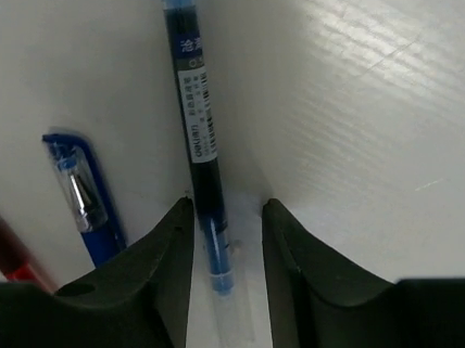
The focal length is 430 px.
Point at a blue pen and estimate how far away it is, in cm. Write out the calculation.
Location: (72, 156)
Opposite edges: (67, 202), (105, 186)
Span in pixels = sqrt((105 - 67)^2 + (202 - 186)^2) = 41 px
Physical span: about 1.4 cm
Depth = focal length * physical span / span in pixels = 430 * 1.4 / 41 = 14.7 cm
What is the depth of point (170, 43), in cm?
12.1
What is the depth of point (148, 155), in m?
0.143
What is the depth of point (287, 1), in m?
0.123
